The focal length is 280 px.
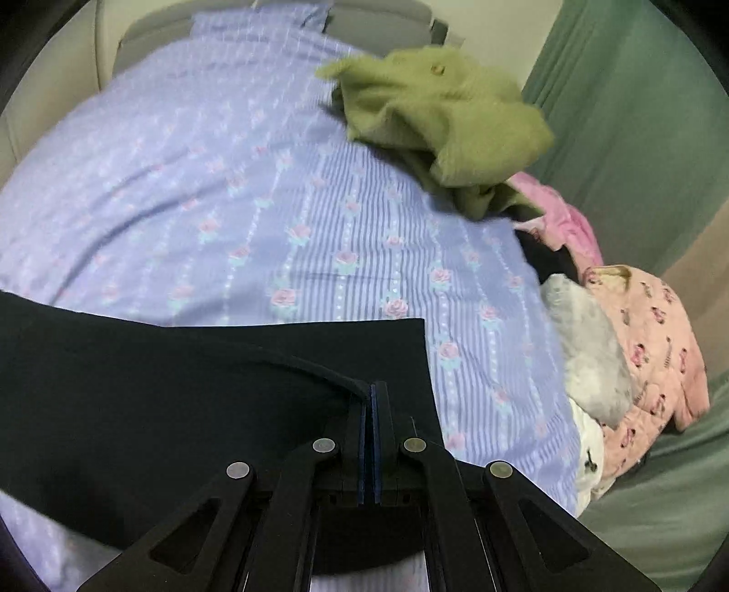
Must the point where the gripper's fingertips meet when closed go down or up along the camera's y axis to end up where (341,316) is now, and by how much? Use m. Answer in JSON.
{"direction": "up", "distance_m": 0.033}

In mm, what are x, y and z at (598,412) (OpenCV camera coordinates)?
(368, 160, 316)

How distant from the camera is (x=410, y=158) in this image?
384 mm

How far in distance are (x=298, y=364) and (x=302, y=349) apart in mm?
33

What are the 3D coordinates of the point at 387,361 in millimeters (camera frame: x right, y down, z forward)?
(16, 40, 233)

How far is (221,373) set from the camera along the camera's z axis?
18.7cm

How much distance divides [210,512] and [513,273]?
37.2cm

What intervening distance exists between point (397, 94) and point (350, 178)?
17.8 cm

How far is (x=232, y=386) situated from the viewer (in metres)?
0.185

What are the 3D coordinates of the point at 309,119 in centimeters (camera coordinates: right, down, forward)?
(-10.6, -35.0, 41.6)

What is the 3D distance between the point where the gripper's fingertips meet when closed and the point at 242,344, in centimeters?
11.8

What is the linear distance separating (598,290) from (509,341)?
1.400 ft

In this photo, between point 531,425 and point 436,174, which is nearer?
point 531,425

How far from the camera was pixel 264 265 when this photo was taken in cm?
25.8

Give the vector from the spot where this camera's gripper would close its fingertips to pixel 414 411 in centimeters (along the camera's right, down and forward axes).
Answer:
(3.7, 4.3, 8.8)

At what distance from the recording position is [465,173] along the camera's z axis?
11.45 inches

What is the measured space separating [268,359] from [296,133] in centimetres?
38.1

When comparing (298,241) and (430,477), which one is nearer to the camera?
(430,477)

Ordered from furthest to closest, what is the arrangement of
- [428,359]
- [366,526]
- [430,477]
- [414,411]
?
[428,359] > [414,411] > [366,526] > [430,477]

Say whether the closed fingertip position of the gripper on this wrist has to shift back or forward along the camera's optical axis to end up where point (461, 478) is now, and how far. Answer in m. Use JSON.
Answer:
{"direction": "back", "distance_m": 0.064}

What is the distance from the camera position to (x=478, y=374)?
9.99 inches

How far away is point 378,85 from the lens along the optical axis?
0.351 metres

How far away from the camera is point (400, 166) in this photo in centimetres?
38.6

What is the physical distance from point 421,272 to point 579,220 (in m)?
1.061

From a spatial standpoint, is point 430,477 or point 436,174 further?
point 436,174

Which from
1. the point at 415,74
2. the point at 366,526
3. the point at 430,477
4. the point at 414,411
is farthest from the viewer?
the point at 415,74

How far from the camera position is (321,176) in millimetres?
334
